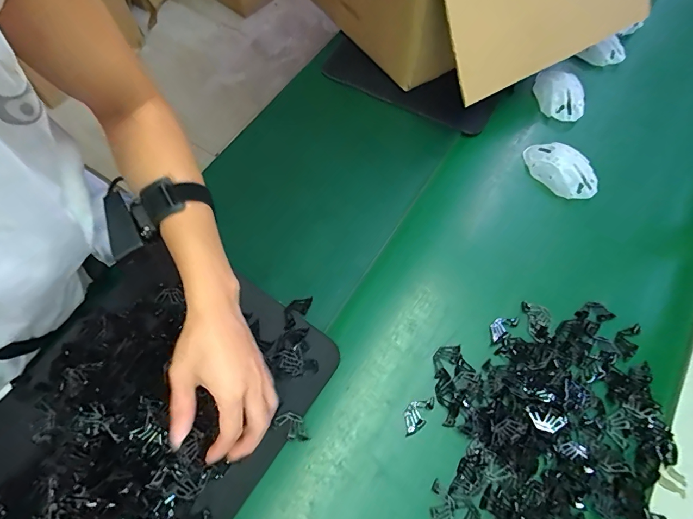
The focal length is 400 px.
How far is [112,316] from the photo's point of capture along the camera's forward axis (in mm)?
506

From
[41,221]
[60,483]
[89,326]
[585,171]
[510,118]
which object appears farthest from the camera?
[510,118]

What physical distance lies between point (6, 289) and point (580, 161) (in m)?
0.69

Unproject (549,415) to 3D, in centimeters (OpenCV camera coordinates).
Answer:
(23.3, 18.0, 46.0)

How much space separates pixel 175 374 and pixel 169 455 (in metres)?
0.13

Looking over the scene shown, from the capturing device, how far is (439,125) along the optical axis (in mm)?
648

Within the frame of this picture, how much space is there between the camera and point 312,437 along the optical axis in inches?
18.01

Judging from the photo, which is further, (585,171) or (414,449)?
(585,171)

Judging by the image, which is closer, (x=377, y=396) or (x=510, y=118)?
(x=377, y=396)

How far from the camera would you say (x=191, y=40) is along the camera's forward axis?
178.3 centimetres

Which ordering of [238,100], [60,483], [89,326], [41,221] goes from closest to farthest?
[41,221] → [60,483] → [89,326] → [238,100]

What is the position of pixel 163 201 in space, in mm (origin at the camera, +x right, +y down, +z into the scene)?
(-169, -54, 368)

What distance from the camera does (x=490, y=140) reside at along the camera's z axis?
25.61 inches

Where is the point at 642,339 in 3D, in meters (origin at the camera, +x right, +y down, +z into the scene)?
(0.377, 0.101, 0.509)

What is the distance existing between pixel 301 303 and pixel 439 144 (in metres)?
0.34

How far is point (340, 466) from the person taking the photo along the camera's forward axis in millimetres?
447

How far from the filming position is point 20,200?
0.940 feet

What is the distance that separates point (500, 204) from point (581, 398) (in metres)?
0.28

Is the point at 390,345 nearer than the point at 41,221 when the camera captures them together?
No

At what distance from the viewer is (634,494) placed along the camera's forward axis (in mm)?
439

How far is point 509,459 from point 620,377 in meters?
0.18

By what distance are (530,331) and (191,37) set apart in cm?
192.5

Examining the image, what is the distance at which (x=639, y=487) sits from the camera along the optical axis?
0.44 meters
